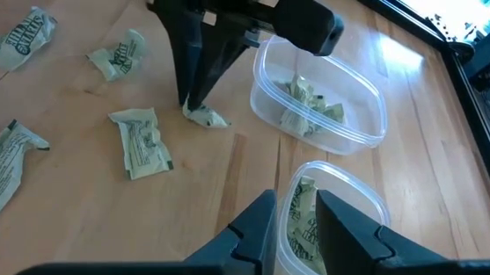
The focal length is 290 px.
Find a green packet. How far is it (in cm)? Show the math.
Position in the image: (147, 155)
Edges: (123, 147), (159, 135)
Size in the image = √((159 − 123)² + (147 − 135)²) = 38 px
Real size ≈ 2.6 cm
Distance = focal length × real size ÷ size in the image = 290 × 2.6 ÷ 38 = 19.8 cm
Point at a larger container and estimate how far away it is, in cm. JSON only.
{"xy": [281, 61], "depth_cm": 31.7}
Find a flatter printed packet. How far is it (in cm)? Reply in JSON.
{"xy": [18, 44], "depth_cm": 20.0}
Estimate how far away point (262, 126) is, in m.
0.277
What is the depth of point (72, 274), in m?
0.035
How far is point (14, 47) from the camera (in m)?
0.199
